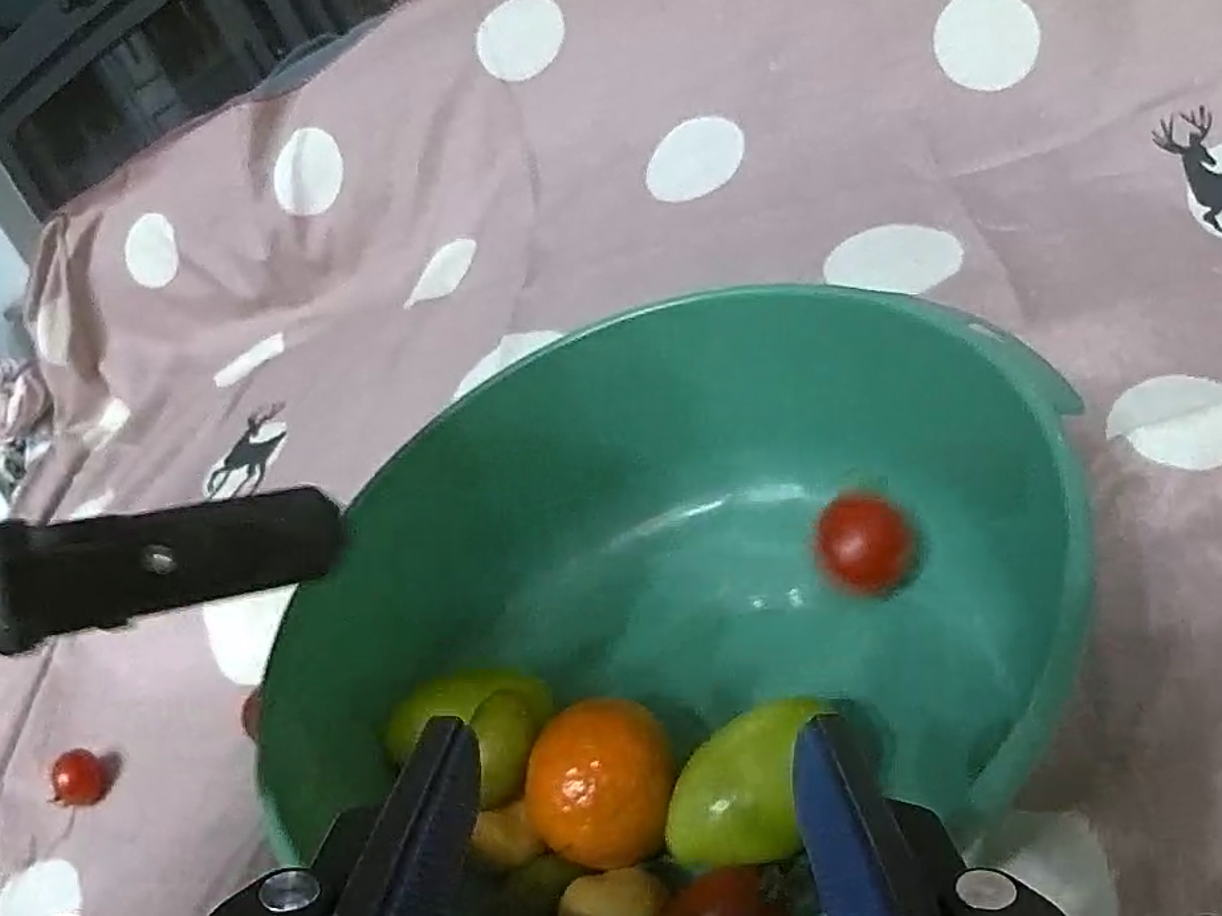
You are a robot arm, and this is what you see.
Against the green bowl near (1059, 467), is the dark red tomato near (713, 912) positioned right or left in this shot?
left
Where is the dark red tomato near (713, 912) vertically in the frame compared to the green bowl near (1059, 467), up or down?
down
From the green bowl near (1059, 467), in which camera directions and by how much does the small red tomato near (863, 542) lie? Left/right, up/down, forward/back please. Give it in inches.
left: 0.8, down: 0.7 and forward: 3.2
Quick check: is the small red tomato near (863, 542) more than 3 inches wide? Yes or no?
no
